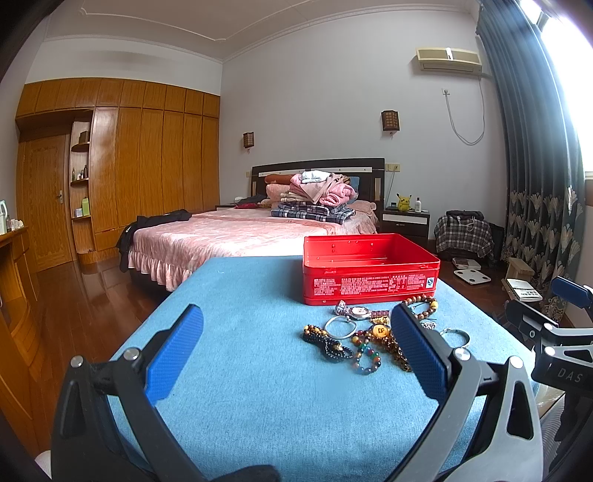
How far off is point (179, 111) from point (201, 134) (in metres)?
0.579

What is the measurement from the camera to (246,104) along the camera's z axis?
3.154 metres

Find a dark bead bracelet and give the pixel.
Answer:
(328, 339)

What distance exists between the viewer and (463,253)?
184.3 centimetres

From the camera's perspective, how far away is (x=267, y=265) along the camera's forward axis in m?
0.562

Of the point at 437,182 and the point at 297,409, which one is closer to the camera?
the point at 297,409

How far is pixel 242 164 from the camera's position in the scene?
343.7 centimetres

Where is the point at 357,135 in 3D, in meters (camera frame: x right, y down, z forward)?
(0.703, -1.278, 2.436)

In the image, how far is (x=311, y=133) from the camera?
272.5 centimetres

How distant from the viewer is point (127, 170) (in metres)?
2.309

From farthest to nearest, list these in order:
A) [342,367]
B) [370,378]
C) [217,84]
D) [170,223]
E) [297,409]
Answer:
[217,84] > [170,223] > [342,367] > [370,378] > [297,409]

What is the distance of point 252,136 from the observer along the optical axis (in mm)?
3211

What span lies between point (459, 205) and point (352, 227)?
1378 millimetres

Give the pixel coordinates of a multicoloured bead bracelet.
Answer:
[365, 355]

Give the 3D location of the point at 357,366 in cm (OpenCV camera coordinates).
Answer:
(6.6, 13.6, 22.1)

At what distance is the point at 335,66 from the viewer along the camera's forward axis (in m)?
2.303

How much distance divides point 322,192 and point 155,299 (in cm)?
154.0

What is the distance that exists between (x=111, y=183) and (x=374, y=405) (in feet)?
10.826

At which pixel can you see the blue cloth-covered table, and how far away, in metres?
[237, 400], 0.175 metres

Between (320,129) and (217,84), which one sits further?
(217,84)
